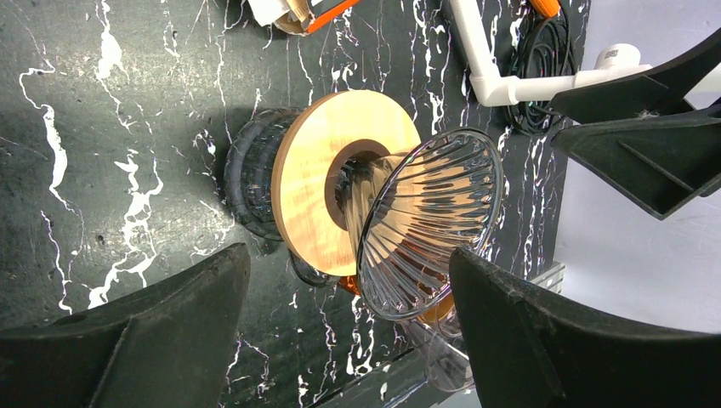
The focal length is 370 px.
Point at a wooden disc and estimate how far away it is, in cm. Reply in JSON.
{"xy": [354, 125], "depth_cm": 22.3}
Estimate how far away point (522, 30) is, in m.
0.51
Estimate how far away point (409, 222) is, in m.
0.25
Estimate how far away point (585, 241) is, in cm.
73.1
